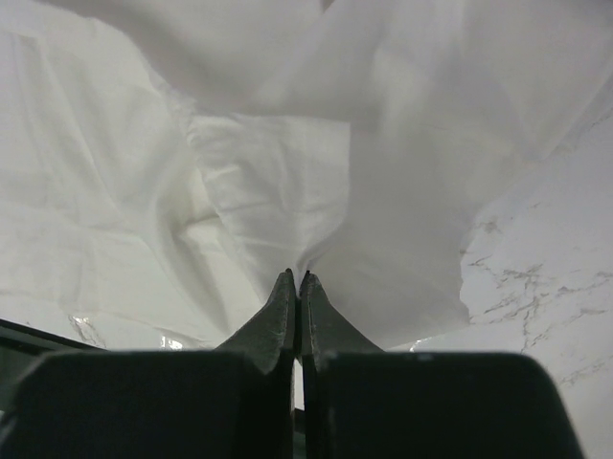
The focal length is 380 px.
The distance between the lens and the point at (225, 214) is 24cm.
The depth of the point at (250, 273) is 27cm.
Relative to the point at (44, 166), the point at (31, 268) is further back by 5cm.
